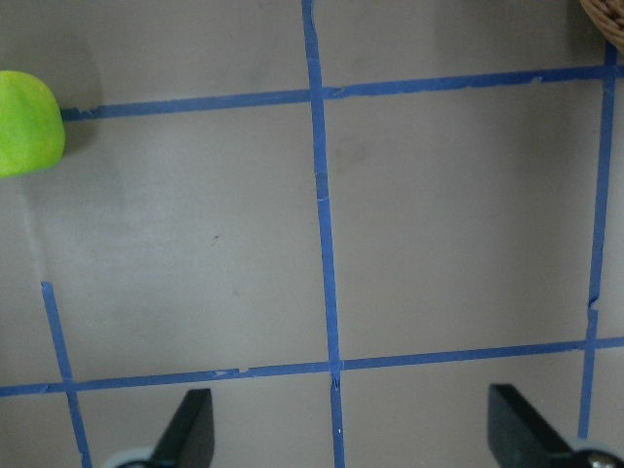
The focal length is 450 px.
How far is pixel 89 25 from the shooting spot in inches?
13.67

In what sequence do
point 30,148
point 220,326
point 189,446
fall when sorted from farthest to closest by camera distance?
point 220,326 → point 30,148 → point 189,446

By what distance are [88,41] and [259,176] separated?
167mm

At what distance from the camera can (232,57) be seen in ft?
1.16

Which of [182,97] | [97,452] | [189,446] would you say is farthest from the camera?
[97,452]

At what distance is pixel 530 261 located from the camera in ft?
1.31

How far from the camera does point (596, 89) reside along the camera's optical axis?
14.42 inches

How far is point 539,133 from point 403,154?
114 mm

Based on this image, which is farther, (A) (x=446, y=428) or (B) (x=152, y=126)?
(A) (x=446, y=428)

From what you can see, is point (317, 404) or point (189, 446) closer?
point (189, 446)

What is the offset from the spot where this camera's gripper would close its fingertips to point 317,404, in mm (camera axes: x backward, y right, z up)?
(-269, -9, -103)

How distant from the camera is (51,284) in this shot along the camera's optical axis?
0.40 metres

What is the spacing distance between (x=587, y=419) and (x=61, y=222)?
1.708 feet

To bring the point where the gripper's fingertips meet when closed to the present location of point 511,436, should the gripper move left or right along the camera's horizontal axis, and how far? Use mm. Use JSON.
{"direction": "right", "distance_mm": 44}

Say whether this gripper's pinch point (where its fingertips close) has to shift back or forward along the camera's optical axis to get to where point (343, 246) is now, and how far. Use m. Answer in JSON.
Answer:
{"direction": "forward", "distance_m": 0.233}

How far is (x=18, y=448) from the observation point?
0.43 m

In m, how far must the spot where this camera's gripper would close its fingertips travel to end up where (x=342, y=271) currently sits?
0.24

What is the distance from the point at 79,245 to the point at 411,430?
350 mm

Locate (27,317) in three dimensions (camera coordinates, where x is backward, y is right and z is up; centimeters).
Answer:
(-40.2, -25.5, -7.4)

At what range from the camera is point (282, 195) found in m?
0.38

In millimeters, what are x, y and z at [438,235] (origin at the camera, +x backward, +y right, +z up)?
(-393, 108, -1)

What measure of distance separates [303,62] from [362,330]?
0.23 meters

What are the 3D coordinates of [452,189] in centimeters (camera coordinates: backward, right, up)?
(-38.3, 11.7, 3.8)

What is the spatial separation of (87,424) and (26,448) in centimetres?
6.8

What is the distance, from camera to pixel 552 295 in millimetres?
409

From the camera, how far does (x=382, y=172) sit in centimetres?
37.8

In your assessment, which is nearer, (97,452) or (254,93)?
(254,93)
